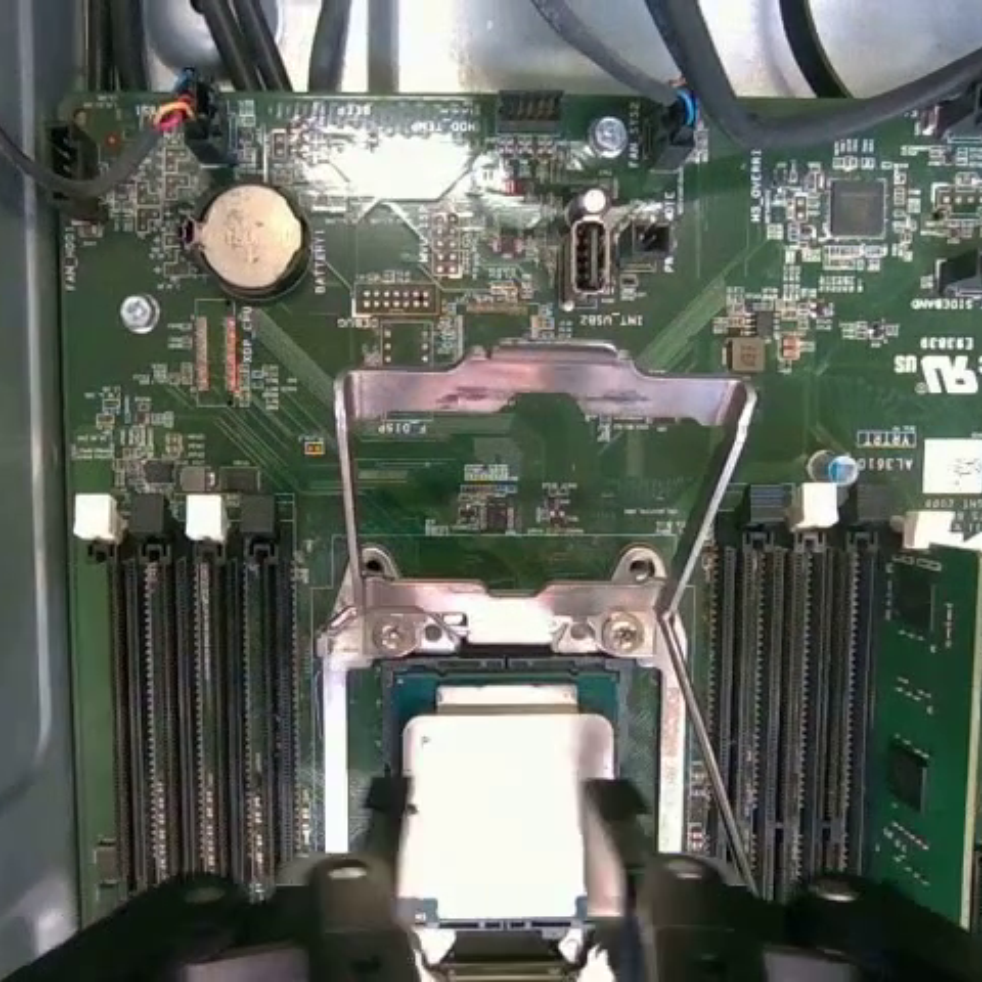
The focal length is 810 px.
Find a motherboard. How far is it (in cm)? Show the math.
Position in the image: (749, 352)
Endpoints: (562, 921), (609, 96)
Span in pixels = sqrt((609 - 562)**2 + (921 - 96)**2) = 826 px
True span ~ 17.2 cm
Depth = focal length * true span / span in pixels = 810 * 17.2 / 826 = 16.9 cm
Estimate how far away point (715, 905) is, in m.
0.10
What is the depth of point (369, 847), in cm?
11.8
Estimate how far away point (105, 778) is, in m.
0.17
